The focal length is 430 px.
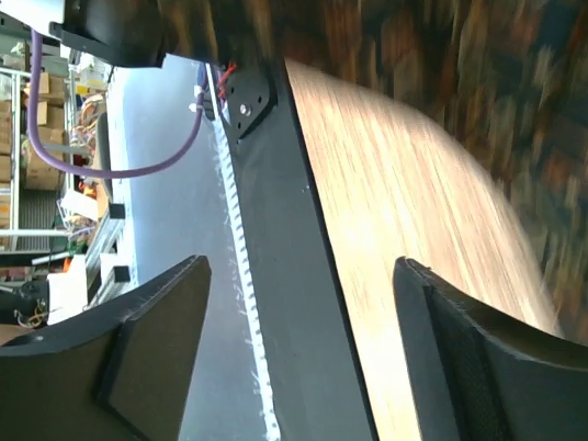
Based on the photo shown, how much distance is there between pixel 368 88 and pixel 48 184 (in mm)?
3889

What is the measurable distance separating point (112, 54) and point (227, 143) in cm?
13.6

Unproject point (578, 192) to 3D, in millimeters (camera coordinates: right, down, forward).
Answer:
(118, -12, 173)

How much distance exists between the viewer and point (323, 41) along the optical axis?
318 millimetres

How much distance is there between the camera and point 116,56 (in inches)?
13.68

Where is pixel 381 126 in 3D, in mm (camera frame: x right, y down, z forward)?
(55, -59, 268)

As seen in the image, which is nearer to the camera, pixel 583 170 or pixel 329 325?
pixel 583 170

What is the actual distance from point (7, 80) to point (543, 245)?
13.860 ft

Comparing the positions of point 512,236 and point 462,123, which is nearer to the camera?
point 512,236

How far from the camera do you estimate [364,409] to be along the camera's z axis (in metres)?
0.27

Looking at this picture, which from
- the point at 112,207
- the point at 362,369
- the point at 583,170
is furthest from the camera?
the point at 112,207

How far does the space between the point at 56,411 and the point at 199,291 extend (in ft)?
0.24

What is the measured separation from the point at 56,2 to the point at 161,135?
1.041 ft

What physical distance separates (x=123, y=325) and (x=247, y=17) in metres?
0.36

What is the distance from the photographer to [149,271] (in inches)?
25.95

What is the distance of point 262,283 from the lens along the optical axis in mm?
374

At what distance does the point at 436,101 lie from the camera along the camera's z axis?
233 millimetres

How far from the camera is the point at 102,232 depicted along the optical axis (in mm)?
835

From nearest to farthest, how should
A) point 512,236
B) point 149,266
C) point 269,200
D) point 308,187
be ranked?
point 512,236, point 308,187, point 269,200, point 149,266

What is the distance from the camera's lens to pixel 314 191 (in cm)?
32.2

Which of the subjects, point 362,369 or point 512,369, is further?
point 362,369

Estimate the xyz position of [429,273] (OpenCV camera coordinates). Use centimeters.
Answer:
(4.1, 1.6, 12.8)

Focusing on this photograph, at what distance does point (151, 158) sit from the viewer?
66.2 centimetres
